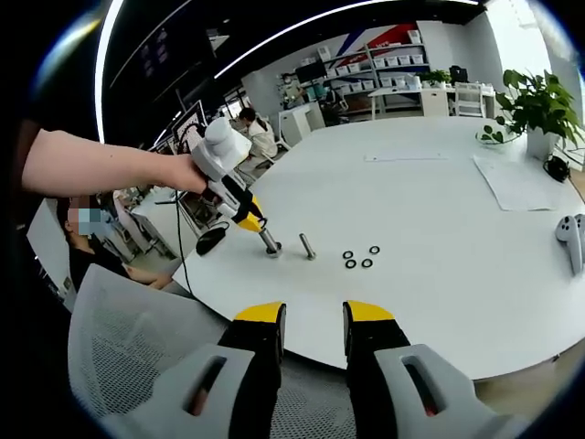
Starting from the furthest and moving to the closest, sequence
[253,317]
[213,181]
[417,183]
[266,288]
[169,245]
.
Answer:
[169,245], [417,183], [266,288], [213,181], [253,317]

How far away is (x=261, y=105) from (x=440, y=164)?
22.541 feet

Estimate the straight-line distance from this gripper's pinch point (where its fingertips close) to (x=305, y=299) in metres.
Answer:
0.188

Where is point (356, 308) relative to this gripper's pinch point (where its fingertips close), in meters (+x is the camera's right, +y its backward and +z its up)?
(0.017, 0.034, 0.006)

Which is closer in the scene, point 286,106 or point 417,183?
point 417,183

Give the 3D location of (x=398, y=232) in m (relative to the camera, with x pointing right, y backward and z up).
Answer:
(0.179, -0.336, -0.029)

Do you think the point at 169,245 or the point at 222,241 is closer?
the point at 222,241

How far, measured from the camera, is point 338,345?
21.7 cm

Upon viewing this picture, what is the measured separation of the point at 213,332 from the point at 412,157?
2.361ft

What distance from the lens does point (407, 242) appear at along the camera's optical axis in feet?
1.016

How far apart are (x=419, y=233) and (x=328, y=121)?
185.85 inches

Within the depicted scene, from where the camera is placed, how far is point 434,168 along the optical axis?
44.8 centimetres

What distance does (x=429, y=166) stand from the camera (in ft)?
1.515

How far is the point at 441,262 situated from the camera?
0.249m

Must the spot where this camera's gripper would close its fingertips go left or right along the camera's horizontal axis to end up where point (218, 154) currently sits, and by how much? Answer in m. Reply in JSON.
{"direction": "left", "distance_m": 0.134}

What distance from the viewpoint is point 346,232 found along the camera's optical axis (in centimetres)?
38.8

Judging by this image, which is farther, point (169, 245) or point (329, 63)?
point (329, 63)

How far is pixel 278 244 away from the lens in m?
0.417

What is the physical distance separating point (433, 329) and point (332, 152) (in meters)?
0.749

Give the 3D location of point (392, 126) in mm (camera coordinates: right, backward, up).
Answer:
(460, -844, 476)

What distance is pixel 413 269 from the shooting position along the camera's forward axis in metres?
0.265

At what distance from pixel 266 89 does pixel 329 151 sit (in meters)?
6.403

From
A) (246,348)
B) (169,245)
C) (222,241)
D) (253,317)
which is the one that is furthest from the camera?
(169,245)

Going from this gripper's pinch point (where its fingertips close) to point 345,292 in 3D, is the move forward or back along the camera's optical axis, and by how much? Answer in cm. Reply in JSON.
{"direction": "forward", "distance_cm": 15.7}

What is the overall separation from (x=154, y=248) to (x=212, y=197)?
3.061 meters

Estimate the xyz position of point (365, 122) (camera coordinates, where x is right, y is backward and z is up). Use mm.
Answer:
(383, -1057, 602)

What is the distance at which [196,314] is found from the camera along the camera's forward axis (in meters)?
0.324
